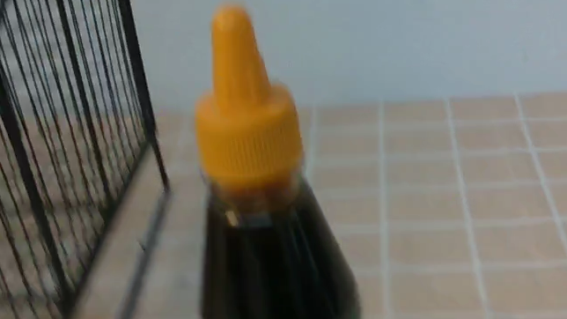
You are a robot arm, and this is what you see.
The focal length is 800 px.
**Question:** Give me the range from the camera to point (386,57). (in cm) Answer in JSON.
**Answer:** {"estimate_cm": 59.9}

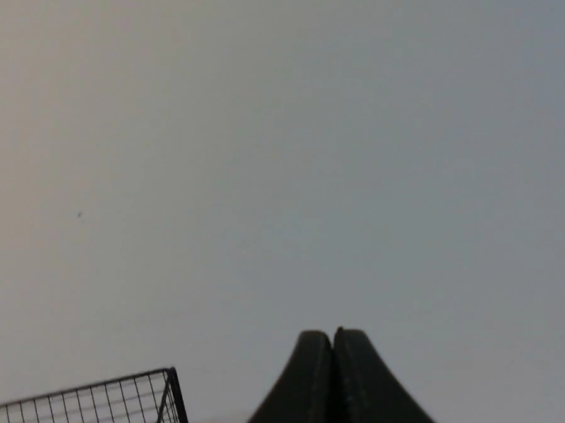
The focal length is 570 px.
**Question:** Give me the range from the camera to point (75,146). (in cm) Answer in JSON.
**Answer:** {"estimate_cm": 58.2}

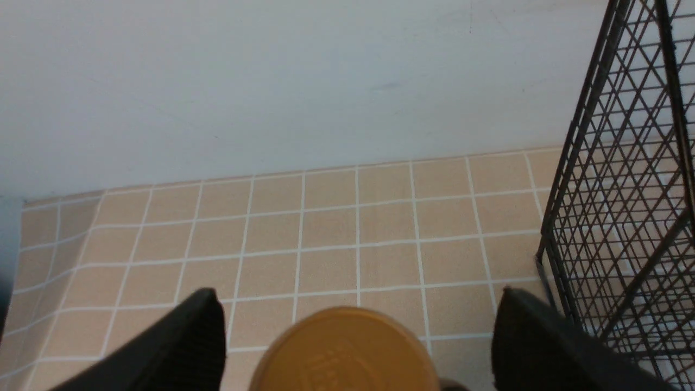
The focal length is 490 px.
**Question:** Give me the range from the camera to point (23,84). (in cm) Answer in JSON.
**Answer:** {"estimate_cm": 37.7}

